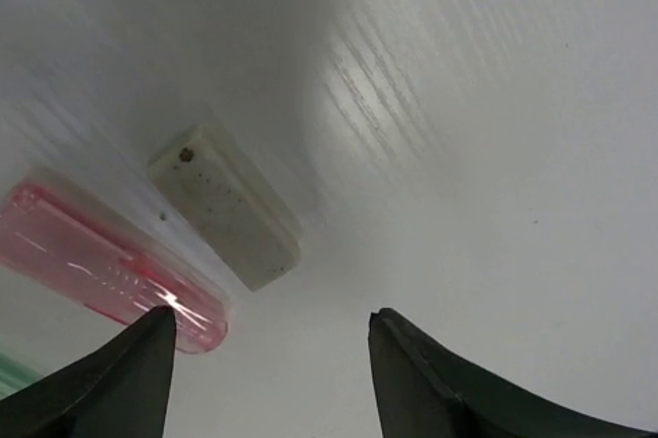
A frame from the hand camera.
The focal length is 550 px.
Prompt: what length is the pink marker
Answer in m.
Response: 0.081 metres

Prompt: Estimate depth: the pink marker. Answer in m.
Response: 0.173 metres

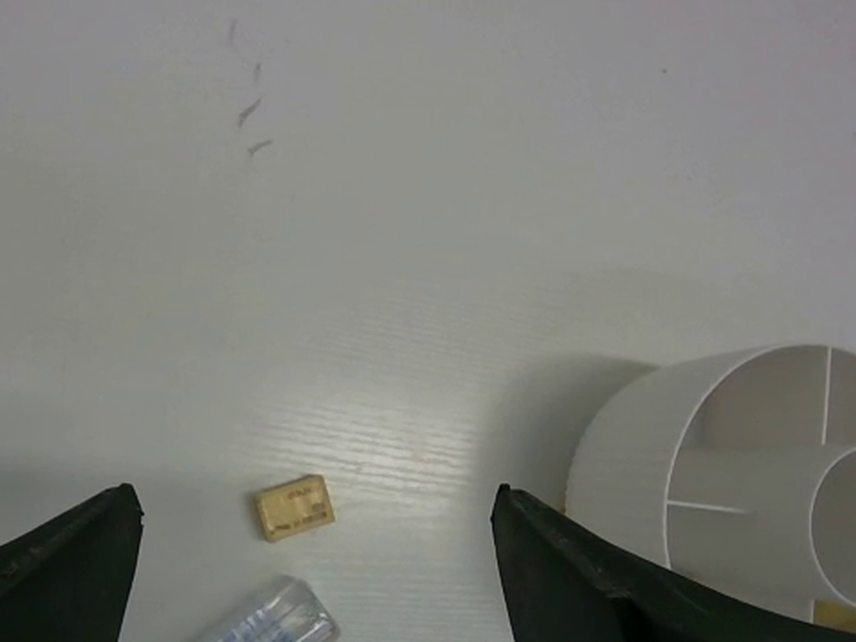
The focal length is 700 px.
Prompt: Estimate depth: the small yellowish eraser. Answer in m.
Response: 0.315 metres

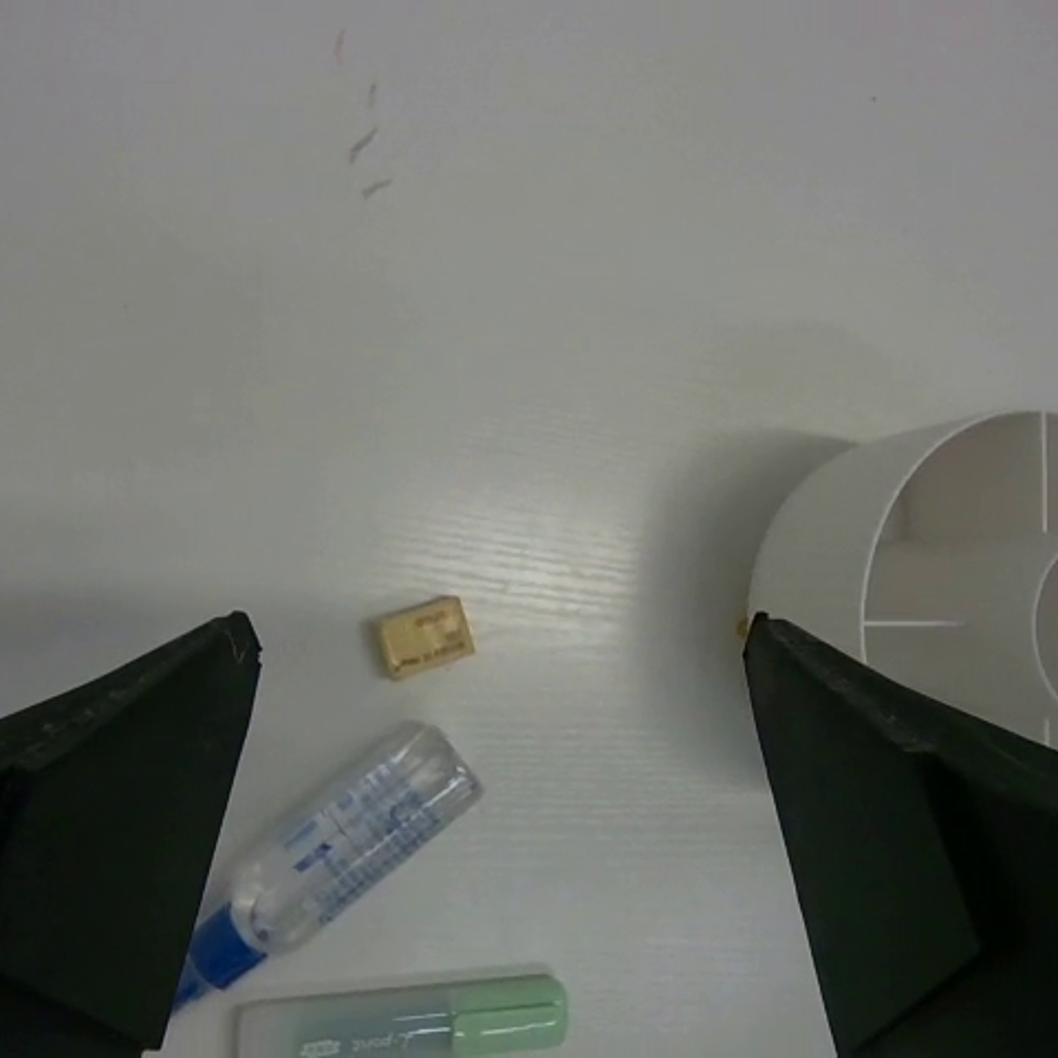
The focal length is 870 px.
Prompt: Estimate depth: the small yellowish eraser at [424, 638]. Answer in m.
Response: 0.315 metres

